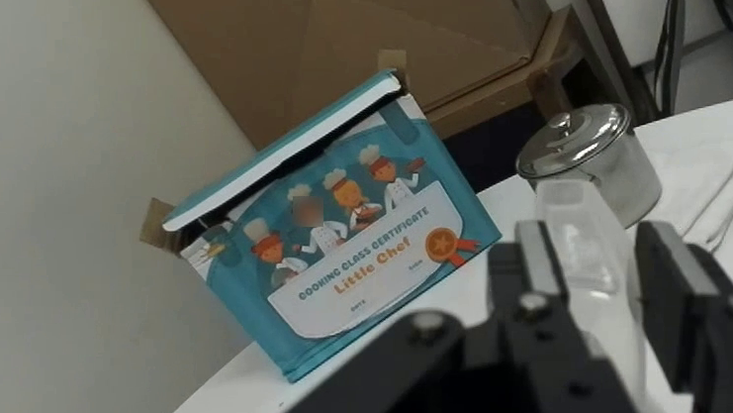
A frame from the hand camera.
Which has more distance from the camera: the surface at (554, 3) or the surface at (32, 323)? Probably the surface at (554, 3).
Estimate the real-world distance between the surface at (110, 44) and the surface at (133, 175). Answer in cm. Roughly 21.8 centimeters in a straight line.
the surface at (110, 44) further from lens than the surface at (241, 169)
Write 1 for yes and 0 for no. 1
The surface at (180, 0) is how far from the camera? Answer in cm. 123.6 centimeters.
